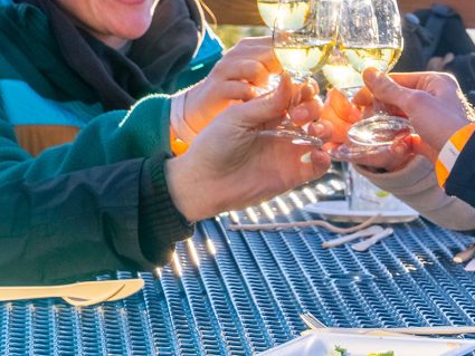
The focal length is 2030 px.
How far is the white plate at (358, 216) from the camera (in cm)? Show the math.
Edge pixels: (303, 209), (417, 214)
Real size: about 11.0 cm
Apparent size = sqrt((417 - 303)^2 + (214 - 209)^2) = 114 px
Distance = focal length * real size / apparent size = 2030 * 11.0 / 114 = 195.9 cm
